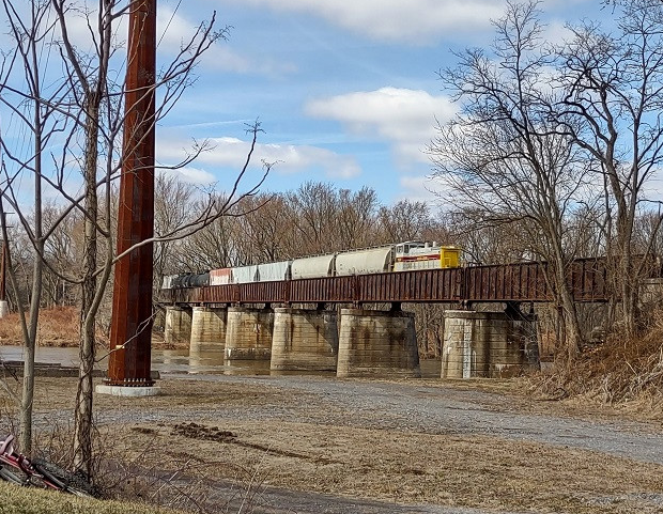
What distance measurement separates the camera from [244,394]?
87.2 feet

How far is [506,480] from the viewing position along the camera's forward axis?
1259 centimetres

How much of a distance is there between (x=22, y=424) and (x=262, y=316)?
224ft

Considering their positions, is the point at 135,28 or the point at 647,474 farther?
the point at 647,474

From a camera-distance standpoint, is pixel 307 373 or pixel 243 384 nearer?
pixel 243 384

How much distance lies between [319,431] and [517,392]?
52.1 ft

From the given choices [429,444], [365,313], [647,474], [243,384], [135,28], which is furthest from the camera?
[365,313]

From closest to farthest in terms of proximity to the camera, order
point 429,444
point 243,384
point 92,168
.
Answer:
point 92,168 < point 429,444 < point 243,384

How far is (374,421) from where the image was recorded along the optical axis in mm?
20355

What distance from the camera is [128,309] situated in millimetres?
22109

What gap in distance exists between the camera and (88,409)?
9.09 metres

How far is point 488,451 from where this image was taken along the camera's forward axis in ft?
51.1

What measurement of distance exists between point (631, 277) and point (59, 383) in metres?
18.4

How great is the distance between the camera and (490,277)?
139 feet

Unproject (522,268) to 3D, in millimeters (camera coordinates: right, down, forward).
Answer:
(8576, 529, 40003)

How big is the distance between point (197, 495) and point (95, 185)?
3560mm

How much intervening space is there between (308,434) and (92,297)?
8290 mm

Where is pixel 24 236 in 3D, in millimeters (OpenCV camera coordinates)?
(-4642, -306, 13759)

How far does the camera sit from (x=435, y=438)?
17.3 metres

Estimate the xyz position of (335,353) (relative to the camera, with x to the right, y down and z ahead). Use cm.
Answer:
(28, 704, 6555)

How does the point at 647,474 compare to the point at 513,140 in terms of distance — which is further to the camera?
the point at 513,140

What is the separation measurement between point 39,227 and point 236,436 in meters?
8.32

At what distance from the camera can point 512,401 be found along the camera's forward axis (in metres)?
28.3
